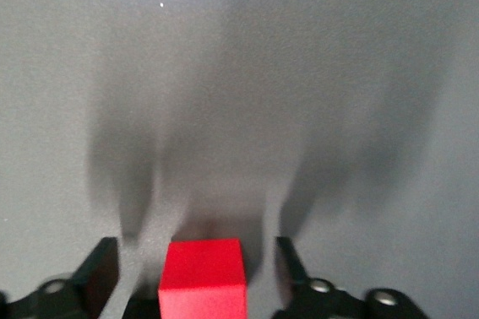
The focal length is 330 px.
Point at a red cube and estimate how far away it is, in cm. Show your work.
Pixel: (202, 291)
Edge pixels: (159, 291), (246, 289)
Apparent size = √((246 - 159)² + (291 - 289)²) = 87 px
True size ≈ 3.3 cm
Depth = focal length · true size / apparent size = 330 · 3.3 / 87 = 12.5 cm
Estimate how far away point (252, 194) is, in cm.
15.2
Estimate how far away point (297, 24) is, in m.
0.135
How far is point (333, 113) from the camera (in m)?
0.143
